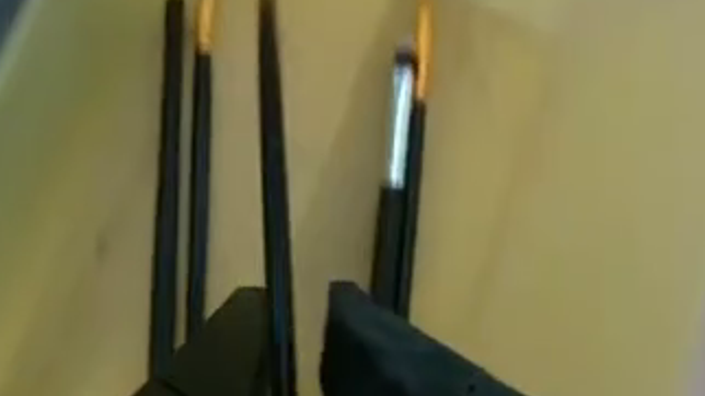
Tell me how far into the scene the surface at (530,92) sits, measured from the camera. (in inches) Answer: About 8.2 inches.
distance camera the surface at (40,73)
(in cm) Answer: About 17.9 centimeters.
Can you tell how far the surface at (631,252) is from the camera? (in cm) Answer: About 20.8 centimeters.
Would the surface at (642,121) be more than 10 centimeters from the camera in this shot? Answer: Yep.
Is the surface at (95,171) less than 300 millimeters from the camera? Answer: Yep.
